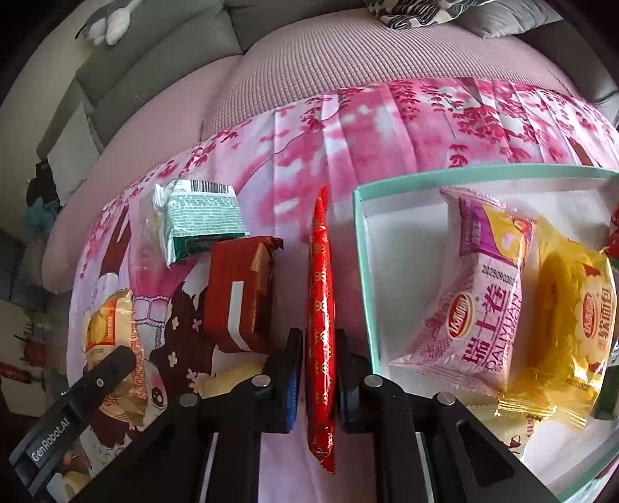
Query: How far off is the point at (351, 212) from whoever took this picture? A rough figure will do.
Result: About 15 cm.
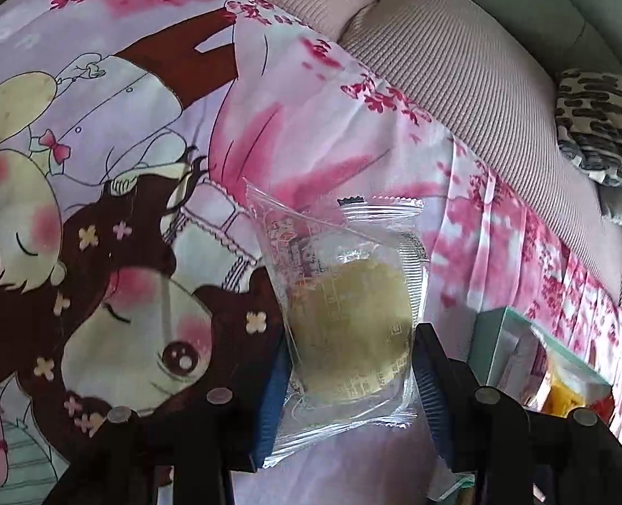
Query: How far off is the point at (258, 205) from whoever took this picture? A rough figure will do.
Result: About 14 cm.
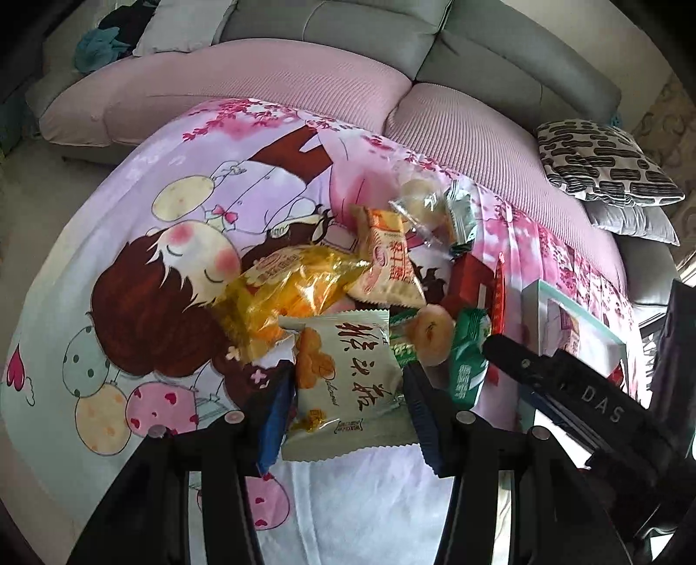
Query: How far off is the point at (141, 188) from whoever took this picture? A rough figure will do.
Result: About 20 cm.
